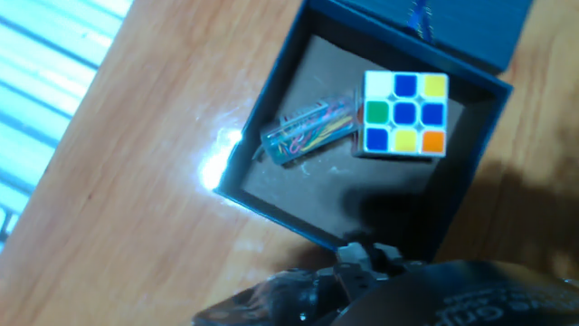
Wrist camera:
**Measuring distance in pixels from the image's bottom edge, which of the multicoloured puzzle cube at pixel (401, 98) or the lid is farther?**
the lid

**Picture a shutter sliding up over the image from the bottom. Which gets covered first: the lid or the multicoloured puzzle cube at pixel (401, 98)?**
the multicoloured puzzle cube

